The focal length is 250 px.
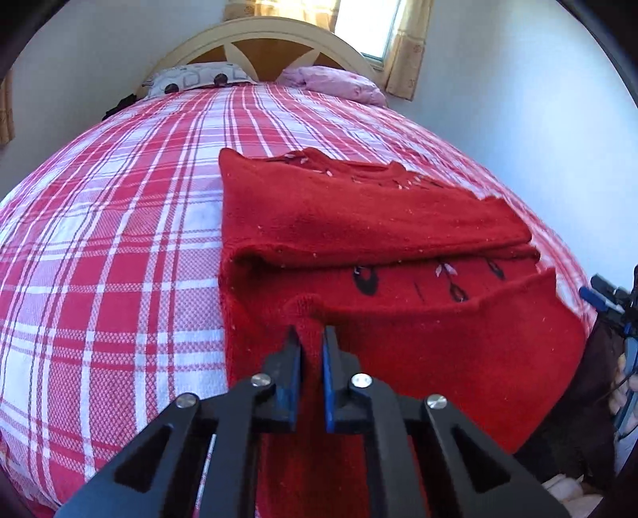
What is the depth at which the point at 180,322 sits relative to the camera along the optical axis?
0.431 feet

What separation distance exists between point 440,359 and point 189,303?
0.16 meters

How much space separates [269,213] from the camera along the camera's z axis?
0.557 feet

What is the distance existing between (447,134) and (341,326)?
7.524ft

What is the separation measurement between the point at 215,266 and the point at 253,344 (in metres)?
0.07

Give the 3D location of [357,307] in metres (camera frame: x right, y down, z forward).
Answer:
(0.028, 0.022, 0.146)

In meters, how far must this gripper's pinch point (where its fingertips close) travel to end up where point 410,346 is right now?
0.06

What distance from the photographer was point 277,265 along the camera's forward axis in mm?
154

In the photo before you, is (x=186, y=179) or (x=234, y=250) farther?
(x=186, y=179)

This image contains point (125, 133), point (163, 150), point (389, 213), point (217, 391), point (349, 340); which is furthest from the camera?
point (125, 133)

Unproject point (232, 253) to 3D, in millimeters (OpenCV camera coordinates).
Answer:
(-48, -11, 140)

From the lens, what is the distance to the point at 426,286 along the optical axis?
0.579 ft

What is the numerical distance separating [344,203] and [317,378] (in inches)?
6.02

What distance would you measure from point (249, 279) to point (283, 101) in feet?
2.72

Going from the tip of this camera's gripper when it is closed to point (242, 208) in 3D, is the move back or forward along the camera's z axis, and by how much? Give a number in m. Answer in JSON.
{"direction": "forward", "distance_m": 0.042}

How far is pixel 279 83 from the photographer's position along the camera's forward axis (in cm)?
123.9

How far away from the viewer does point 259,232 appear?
0.525ft

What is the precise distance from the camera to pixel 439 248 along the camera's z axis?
19.7cm

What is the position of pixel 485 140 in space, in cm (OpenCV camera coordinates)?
(133.9, -101.8, 132.3)

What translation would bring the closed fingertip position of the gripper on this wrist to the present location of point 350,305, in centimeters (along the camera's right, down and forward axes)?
(2.4, -1.5, 1.8)

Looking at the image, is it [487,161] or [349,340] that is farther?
[487,161]

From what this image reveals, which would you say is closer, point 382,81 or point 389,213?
point 389,213

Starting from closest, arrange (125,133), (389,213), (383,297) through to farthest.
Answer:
(383,297), (389,213), (125,133)

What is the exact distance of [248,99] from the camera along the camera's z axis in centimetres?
68.5

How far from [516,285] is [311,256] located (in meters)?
0.23

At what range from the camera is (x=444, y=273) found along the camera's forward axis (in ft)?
0.63

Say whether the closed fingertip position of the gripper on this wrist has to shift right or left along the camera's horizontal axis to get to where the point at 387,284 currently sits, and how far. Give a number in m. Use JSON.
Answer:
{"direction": "right", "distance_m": 0.054}
